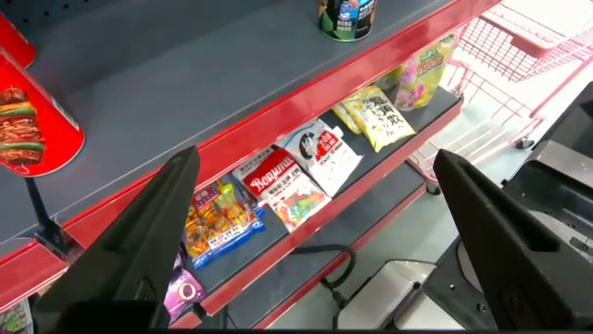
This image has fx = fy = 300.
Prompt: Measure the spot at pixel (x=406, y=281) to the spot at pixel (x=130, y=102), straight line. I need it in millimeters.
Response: 873 millimetres

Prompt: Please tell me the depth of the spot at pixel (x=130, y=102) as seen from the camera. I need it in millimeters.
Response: 312 millimetres

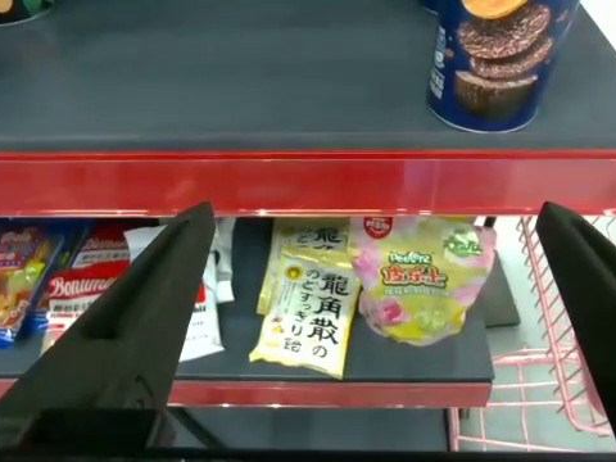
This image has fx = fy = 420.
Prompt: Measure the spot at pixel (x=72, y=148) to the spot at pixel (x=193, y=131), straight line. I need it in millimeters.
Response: 72 millimetres

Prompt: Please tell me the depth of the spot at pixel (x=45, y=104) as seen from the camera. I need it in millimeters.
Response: 289 millimetres

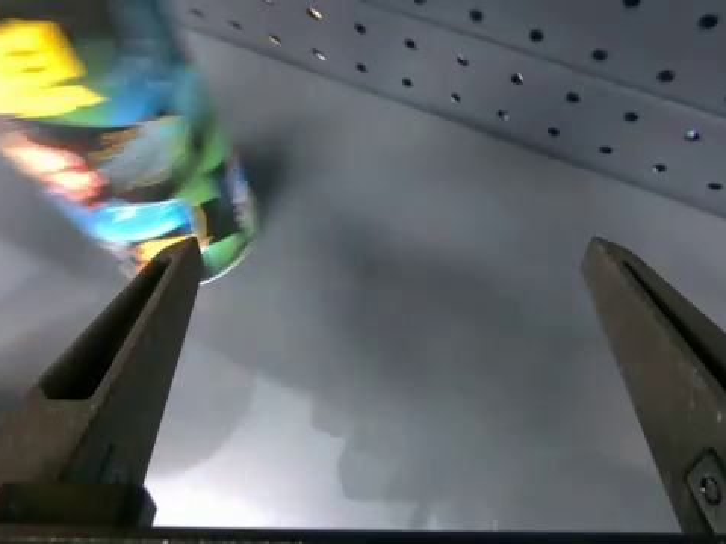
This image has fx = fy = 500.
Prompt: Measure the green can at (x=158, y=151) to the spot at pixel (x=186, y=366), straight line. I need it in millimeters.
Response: 95 millimetres

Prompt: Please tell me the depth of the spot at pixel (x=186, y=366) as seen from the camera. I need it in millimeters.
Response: 204 millimetres

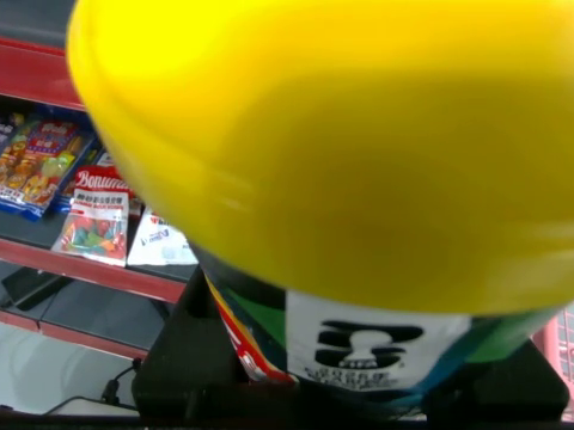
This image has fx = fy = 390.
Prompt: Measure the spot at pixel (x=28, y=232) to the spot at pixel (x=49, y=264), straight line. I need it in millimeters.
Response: 65 millimetres

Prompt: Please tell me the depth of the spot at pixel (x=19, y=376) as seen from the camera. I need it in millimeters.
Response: 1035 millimetres

